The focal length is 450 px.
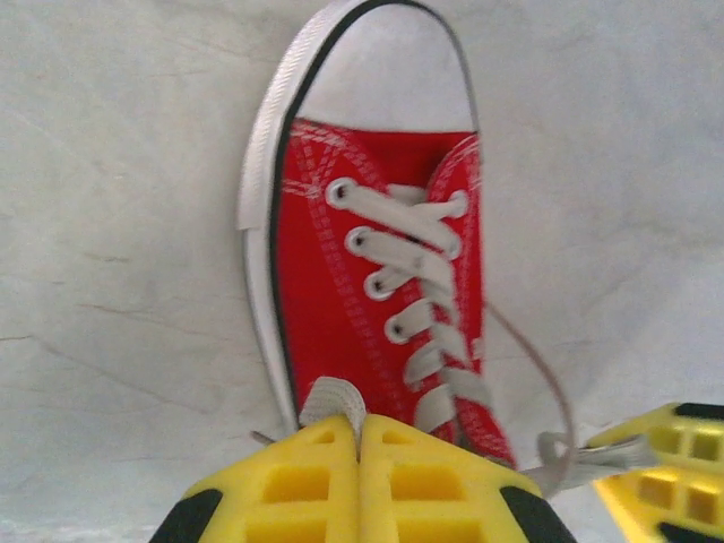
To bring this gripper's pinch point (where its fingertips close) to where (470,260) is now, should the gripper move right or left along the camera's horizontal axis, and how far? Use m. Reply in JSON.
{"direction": "right", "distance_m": 0.042}

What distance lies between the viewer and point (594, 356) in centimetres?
25.9

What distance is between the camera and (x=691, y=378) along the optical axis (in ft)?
1.01

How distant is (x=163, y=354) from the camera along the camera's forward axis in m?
0.15

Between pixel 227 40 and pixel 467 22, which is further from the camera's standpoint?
pixel 467 22

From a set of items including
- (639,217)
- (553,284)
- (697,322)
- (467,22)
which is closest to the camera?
(467,22)

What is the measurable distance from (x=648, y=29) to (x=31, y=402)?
1.227 ft

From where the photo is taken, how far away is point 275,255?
144mm

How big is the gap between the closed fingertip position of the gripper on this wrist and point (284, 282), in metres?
0.07

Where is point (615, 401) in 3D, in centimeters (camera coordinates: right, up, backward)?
(15.9, -7.8, -26.9)

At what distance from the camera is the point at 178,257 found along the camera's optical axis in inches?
6.02

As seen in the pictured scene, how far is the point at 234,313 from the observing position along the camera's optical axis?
0.16m

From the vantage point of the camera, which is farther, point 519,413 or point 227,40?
point 519,413

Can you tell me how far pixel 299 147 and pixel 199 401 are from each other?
0.09m

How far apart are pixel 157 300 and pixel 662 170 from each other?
1.025 ft

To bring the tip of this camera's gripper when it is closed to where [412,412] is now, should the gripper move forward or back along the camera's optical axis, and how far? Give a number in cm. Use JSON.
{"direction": "forward", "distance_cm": 4.2}

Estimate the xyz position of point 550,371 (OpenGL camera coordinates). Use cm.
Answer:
(10.6, -5.4, -24.1)

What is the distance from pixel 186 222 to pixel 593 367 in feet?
0.77

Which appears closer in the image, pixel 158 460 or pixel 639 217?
pixel 158 460

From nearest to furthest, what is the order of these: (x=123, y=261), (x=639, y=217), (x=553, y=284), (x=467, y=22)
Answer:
(x=123, y=261), (x=467, y=22), (x=553, y=284), (x=639, y=217)

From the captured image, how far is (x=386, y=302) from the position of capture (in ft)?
0.47

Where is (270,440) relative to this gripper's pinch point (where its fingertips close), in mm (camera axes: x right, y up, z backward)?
(-33, -29, -76)

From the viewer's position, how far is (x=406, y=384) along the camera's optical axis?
0.14m

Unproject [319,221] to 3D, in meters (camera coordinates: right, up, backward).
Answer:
(-0.011, 0.016, -0.141)

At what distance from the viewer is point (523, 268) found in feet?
0.76

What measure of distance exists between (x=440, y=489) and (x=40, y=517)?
13.4 cm

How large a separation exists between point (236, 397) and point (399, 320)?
0.225ft
